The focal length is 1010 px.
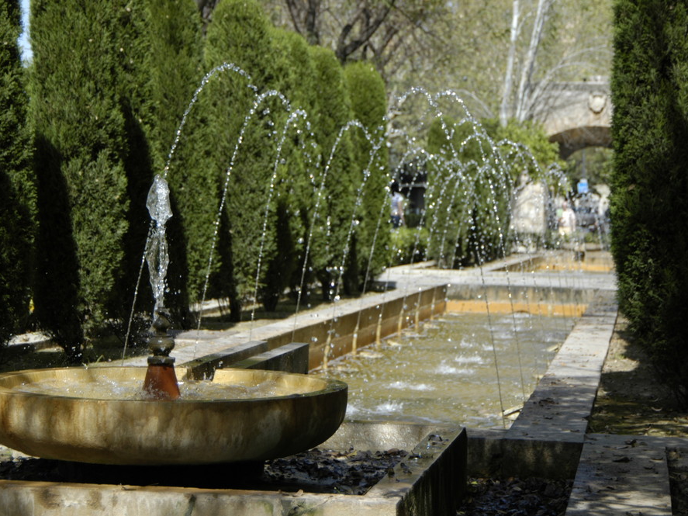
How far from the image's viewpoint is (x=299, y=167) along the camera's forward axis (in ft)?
42.1

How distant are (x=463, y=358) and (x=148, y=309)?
318cm

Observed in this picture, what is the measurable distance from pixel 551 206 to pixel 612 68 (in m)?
20.5

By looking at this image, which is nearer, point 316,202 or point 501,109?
point 316,202

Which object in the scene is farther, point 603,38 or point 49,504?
point 603,38

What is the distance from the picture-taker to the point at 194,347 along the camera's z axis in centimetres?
835

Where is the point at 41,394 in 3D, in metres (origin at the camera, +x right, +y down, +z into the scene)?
(-1.15, 0.52, 3.83)

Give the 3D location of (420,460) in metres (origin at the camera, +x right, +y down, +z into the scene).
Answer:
(0.32, 0.83, 4.15)

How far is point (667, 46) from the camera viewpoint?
6.59 metres

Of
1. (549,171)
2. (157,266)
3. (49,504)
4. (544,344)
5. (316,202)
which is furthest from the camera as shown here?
(549,171)

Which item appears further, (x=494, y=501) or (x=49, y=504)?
(x=494, y=501)

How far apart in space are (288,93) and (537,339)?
14.1 feet

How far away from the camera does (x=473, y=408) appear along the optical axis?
743 centimetres

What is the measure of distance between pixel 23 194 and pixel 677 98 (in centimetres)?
457

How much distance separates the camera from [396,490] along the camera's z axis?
364cm

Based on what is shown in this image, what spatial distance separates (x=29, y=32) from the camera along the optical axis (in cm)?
855

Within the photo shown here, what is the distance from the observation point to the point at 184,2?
11.0 m

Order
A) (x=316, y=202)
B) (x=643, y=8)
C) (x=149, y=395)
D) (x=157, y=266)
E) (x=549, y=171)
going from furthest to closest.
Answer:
(x=549, y=171), (x=316, y=202), (x=157, y=266), (x=643, y=8), (x=149, y=395)

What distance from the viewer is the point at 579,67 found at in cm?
3482

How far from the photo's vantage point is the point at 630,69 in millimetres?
6752

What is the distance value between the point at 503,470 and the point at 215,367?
1751mm

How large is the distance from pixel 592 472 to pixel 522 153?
22075mm

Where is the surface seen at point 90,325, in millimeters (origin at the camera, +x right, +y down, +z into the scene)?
(-2123, 565, 8435)
